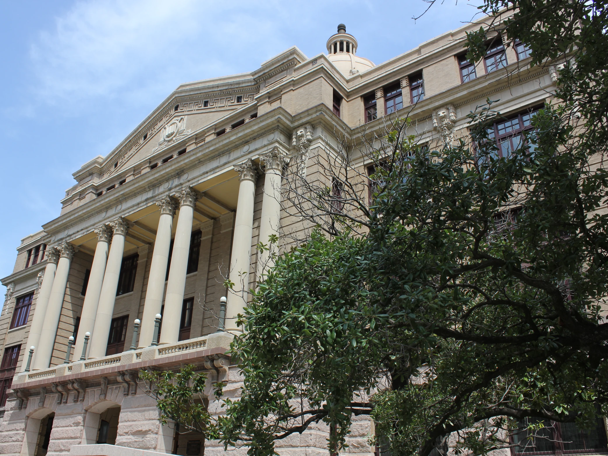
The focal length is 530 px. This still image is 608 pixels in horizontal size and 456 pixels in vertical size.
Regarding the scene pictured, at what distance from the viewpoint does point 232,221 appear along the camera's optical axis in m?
29.0

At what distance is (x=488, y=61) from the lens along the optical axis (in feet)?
80.1

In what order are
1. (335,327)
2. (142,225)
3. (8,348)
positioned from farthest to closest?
1. (8,348)
2. (142,225)
3. (335,327)

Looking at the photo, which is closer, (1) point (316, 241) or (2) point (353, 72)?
(1) point (316, 241)

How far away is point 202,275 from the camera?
28.6 metres

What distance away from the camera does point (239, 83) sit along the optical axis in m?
29.8

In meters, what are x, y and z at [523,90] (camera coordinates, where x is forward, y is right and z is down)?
(21.45, 8.81, -5.53)

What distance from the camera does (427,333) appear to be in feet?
24.9

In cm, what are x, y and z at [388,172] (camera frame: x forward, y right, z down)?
(1148, 181, -120)

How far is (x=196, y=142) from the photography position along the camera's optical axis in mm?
29758

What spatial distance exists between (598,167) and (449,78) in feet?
26.6

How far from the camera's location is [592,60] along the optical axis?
8.34 m

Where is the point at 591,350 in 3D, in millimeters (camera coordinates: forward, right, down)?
(7789, 4178, 1781)

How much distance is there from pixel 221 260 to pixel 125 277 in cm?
944

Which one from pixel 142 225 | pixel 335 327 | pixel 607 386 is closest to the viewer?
pixel 335 327

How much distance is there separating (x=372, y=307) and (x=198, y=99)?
1038 inches

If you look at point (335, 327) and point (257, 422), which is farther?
point (257, 422)

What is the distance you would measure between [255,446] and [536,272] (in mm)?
5763

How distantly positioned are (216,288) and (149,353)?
5809 mm

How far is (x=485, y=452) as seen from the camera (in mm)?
9245

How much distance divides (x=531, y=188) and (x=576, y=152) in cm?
1089

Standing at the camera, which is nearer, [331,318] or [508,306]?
[331,318]

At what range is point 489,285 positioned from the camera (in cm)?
1095
